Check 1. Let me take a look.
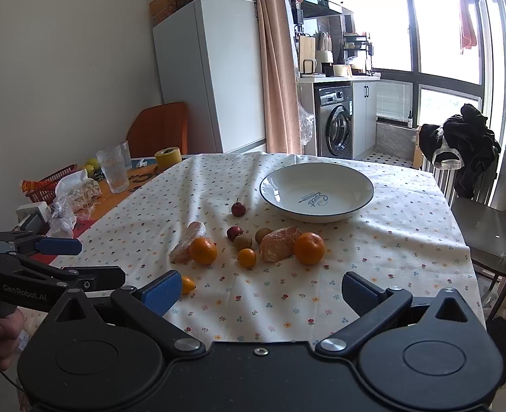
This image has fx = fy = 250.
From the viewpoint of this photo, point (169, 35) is 110 centimeters away.
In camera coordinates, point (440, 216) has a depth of 36 centimeters.
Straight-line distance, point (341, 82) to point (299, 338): 209 centimeters.
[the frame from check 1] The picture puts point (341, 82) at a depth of 182 centimeters.
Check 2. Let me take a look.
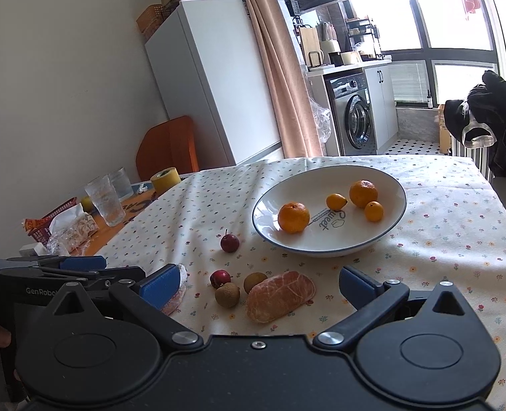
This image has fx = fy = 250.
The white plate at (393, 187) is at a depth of 30 centimeters.
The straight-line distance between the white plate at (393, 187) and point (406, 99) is 265 centimeters.
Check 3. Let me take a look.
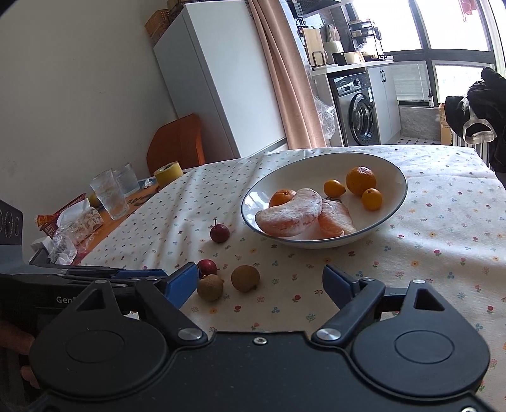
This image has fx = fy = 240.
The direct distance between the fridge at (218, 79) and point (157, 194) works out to 69 centimeters.
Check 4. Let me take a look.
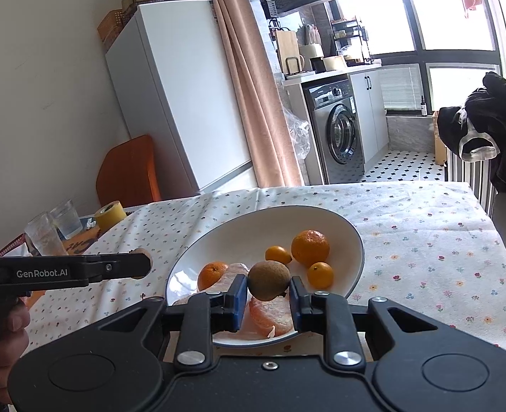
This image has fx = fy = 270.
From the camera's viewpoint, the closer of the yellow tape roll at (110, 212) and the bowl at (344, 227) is the bowl.
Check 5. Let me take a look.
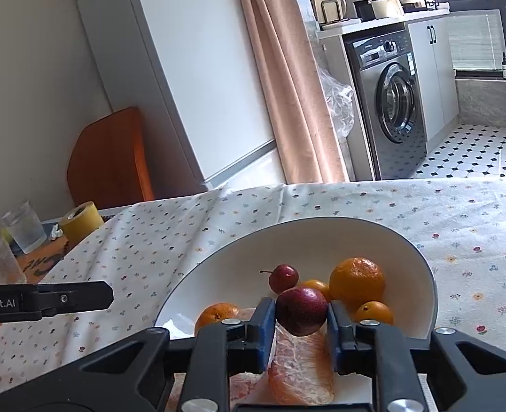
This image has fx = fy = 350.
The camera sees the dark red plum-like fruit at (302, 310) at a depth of 13 centimeters.
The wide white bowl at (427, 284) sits 20 centimeters from the camera.
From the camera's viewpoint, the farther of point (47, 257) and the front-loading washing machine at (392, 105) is the front-loading washing machine at (392, 105).
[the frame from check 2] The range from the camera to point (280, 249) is 31 centimeters.
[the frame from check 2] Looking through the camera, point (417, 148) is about 205 centimeters away.
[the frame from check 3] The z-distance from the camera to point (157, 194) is 55 centimeters.
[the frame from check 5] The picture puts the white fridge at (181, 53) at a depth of 97 centimeters.
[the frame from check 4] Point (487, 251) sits 20 centimeters from the camera.
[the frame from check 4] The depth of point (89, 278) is 14 centimeters.
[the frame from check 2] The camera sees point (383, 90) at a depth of 200 centimeters.
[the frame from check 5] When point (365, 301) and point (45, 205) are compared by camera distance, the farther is point (45, 205).
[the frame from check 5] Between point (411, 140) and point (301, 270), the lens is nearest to point (301, 270).
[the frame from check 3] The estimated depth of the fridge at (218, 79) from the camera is 95 centimeters.
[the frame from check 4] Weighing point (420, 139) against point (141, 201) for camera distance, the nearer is point (141, 201).
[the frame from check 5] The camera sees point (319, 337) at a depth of 22 centimeters.
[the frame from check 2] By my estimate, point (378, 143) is 204 centimeters from the camera.
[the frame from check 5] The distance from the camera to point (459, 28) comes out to 203 centimeters.
